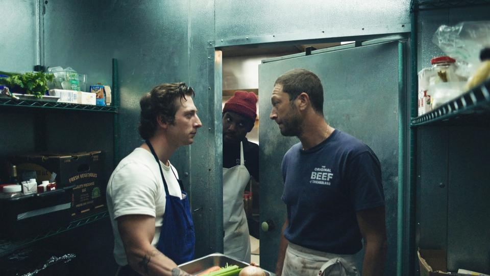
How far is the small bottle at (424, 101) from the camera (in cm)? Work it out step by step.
Endpoints: (423, 90), (423, 114)
Actual size ≈ 10.5 cm
Apparent size = 114 - 90 = 24 px
Focal length ≈ 330 px
Depth = focal length * actual size / apparent size = 330 * 10.5 / 24 = 144.4 cm
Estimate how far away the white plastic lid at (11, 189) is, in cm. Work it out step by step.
Endpoints: (2, 189), (21, 187)
Actual size ≈ 10.2 cm
Apparent size = sqrt((21 - 2)^2 + (189 - 187)^2) = 19 px
Depth = focal length * actual size / apparent size = 330 * 10.2 / 19 = 177.2 cm
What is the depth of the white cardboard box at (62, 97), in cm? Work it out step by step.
Endpoints: (49, 93), (77, 96)
Actual size ≈ 17.6 cm
Apparent size = sqrt((77 - 49)^2 + (96 - 93)^2) = 28 px
Depth = focal length * actual size / apparent size = 330 * 17.6 / 28 = 207.4 cm
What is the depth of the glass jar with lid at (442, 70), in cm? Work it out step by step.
Endpoints: (430, 59), (458, 79)
Actual size ≈ 11.8 cm
Apparent size = sqrt((458 - 430)^2 + (79 - 59)^2) = 34 px
Depth = focal length * actual size / apparent size = 330 * 11.8 / 34 = 114.5 cm
